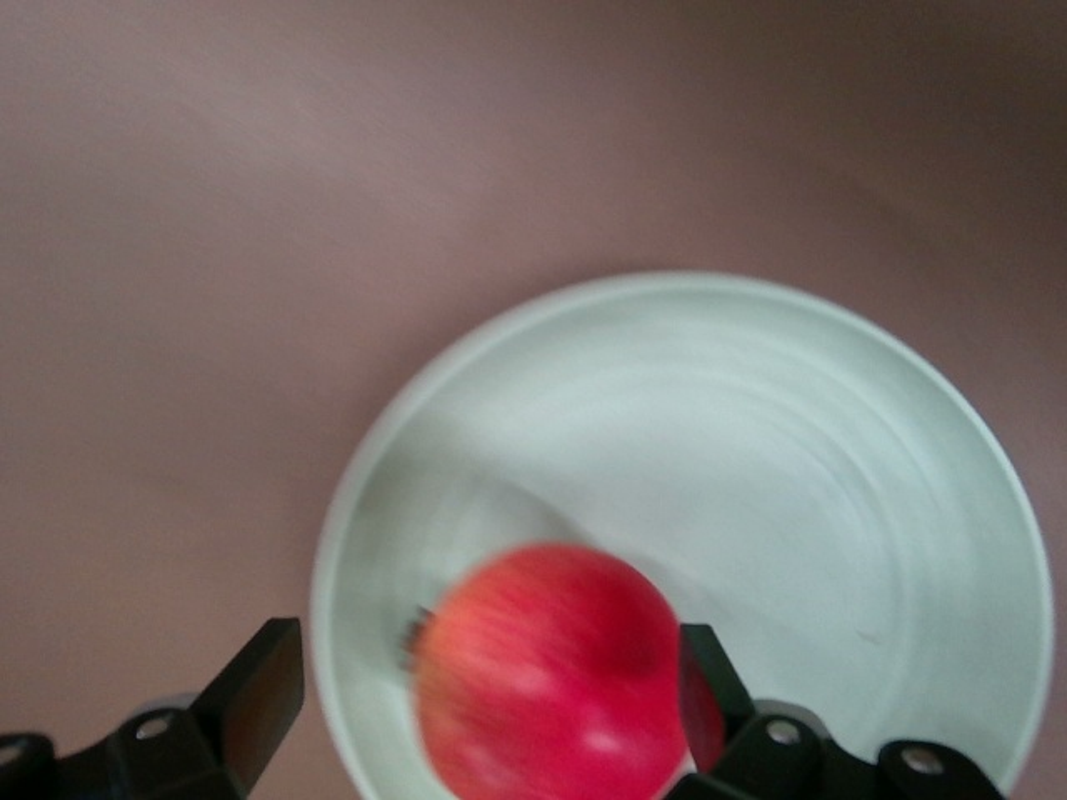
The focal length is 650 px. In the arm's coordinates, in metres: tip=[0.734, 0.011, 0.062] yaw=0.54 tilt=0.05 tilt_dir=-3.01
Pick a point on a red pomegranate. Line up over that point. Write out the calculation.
Red pomegranate: at (546, 659)
Going straight down, the gripper lands at: (498, 622)
Gap right in the image ≈ 0.012 m
Gap up in the image ≈ -0.009 m
Image right, in the arm's axes = (cos(yaw), sin(yaw)) = (cos(0.54), sin(0.54)) = (0.858, 0.514)
Image up, in the arm's axes = (-sin(yaw), cos(yaw)) = (-0.514, 0.858)
Move = gap right * image right + gap up * image up = 0.012 * (0.858, 0.514) + (-0.009) * (-0.514, 0.858) = (0.015, -0.002) m
Goal = tip + move = (0.734, 0.011) + (0.015, -0.002) = (0.749, 0.009) m
Distance to move = sqrt(0.015^2 + (-0.002)^2) = 0.015 m
Lined up before moving (within 0.02 m)? 0.015 < 0.02, so yes
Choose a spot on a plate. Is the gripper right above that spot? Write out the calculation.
Plate: at (724, 432)
Going straight down, the gripper lands at: (498, 622)
Gap right in the image ≈ 0.071 m
Gap up in the image ≈ 0.043 m
Image right, in the arm's axes = (cos(yaw), sin(yaw)) = (cos(0.54), sin(0.54)) = (0.858, 0.514)
Image up, in the arm's axes = (-sin(yaw), cos(yaw)) = (-0.514, 0.858)
Move = gap right * image right + gap up * image up = 0.071 * (0.858, 0.514) + 0.043 * (-0.514, 0.858) = (0.039, 0.073) m
Goal = tip + move = (0.734, 0.011) + (0.039, 0.073) = (0.773, 0.084) m
Distance to move = sqrt(0.039^2 + 0.073^2) = 0.083 m
Lined up (within 0.02 m)? 0.083 >= 0.02, so no
